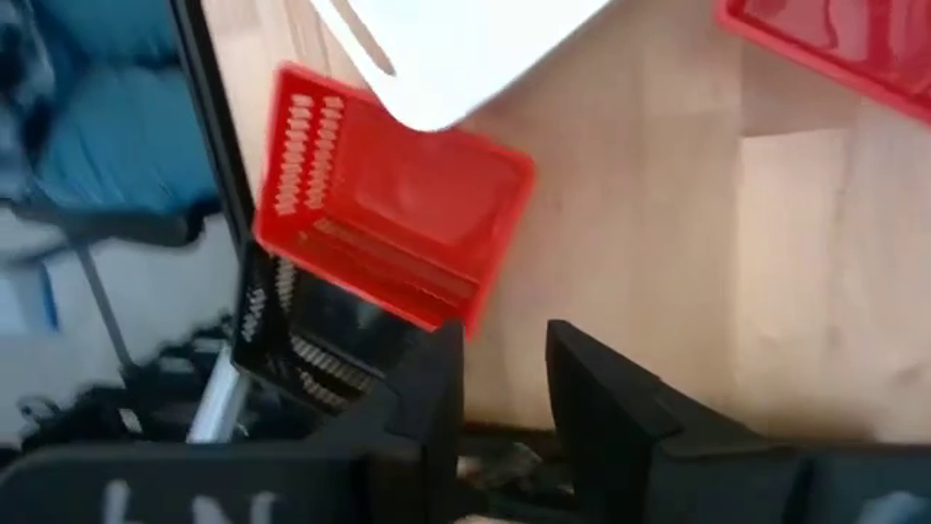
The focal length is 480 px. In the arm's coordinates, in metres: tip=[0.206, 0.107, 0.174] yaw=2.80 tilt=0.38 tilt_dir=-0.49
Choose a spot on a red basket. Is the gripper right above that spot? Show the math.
Red basket: at (393, 204)
Going straight down, the gripper lands at: (603, 205)
Error right in the picture: about -0.138 m
Error up in the picture: about -0.009 m
Picture right, in the arm's axes = (cos(yaw), sin(yaw)) = (cos(2.80), sin(2.80)) = (-0.942, 0.335)
Picture up, in the arm's axes = (-sin(yaw), cos(yaw)) = (-0.335, -0.942)
Move = error right * picture right + error up * picture up = -0.138 * (-0.942, 0.335) + (-0.009) * (-0.335, -0.942) = (0.133, -0.038) m
Goal = tip + move = (0.206, 0.107) + (0.133, -0.038) = (0.339, 0.069) m
Distance to move = sqrt(0.133^2 + (-0.038)^2) = 0.138 m
Lined up (within 0.02 m)? 0.138 >= 0.02, so no
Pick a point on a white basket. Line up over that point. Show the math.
White basket: at (453, 42)
Going straight down, the gripper lands at: (603, 205)
Error right in the picture: about -0.092 m
Error up in the picture: about 0.091 m
Picture right, in the arm's axes = (cos(yaw), sin(yaw)) = (cos(2.80), sin(2.80)) = (-0.942, 0.335)
Picture up, in the arm's axes = (-sin(yaw), cos(yaw)) = (-0.335, -0.942)
Move = error right * picture right + error up * picture up = -0.092 * (-0.942, 0.335) + 0.091 * (-0.335, -0.942) = (0.056, -0.117) m
Goal = tip + move = (0.206, 0.107) + (0.056, -0.117) = (0.262, -0.010) m
Distance to move = sqrt(0.056^2 + (-0.117)^2) = 0.130 m
Already lined up (within 0.02 m)? 0.130 >= 0.02, so no
